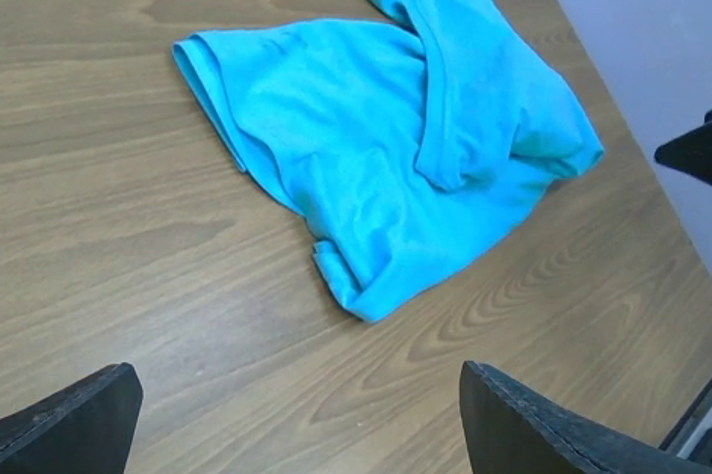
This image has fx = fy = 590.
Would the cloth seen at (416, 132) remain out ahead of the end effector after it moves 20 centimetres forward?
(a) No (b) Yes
(b)
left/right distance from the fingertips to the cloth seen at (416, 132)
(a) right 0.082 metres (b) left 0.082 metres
(a)
